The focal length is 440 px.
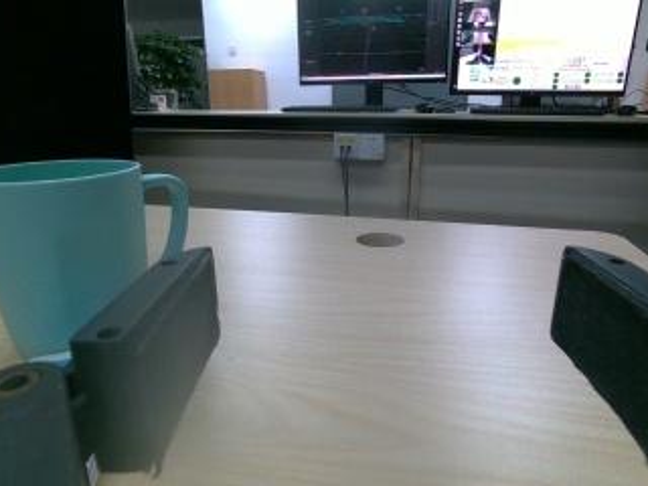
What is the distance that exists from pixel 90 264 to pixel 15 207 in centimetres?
4.2

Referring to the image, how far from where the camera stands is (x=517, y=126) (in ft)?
3.26

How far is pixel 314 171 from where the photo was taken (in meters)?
1.50

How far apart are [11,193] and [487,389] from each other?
242 millimetres

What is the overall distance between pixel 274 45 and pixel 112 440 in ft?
10.97

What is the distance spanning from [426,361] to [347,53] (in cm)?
167.0

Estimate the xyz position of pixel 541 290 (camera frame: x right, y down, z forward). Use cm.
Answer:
(16.2, 3.5, 31.8)

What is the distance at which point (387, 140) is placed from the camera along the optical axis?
143.0cm

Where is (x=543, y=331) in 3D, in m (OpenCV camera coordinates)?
(0.135, 0.054, 0.263)

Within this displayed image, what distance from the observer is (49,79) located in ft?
3.97

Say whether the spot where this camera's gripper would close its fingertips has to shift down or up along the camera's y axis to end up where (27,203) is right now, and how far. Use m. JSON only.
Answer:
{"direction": "up", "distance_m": 0.025}

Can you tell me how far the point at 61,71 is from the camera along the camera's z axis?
123.3 centimetres

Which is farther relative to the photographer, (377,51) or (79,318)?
(377,51)

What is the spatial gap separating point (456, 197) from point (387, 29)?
709 mm

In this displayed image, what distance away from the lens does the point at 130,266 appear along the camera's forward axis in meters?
0.26

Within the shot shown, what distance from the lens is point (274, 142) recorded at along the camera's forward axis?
1.51 metres

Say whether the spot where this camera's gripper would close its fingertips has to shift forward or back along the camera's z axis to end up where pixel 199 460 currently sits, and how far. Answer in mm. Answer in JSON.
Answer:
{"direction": "forward", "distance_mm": 65}

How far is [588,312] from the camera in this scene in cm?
7.4

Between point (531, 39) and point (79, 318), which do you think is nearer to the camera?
point (79, 318)

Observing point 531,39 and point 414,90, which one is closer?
point 531,39

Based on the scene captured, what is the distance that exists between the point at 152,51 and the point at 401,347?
2.34 metres

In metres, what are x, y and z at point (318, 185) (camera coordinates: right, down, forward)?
(-0.015, -0.198, 1.515)

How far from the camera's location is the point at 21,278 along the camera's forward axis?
0.22m

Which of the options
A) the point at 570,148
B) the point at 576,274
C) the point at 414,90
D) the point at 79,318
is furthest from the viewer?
the point at 414,90

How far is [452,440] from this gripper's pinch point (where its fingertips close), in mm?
110

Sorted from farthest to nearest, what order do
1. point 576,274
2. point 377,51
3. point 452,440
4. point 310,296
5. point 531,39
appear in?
point 377,51, point 531,39, point 310,296, point 452,440, point 576,274

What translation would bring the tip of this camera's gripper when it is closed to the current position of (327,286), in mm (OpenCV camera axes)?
(-12, 27, 226)
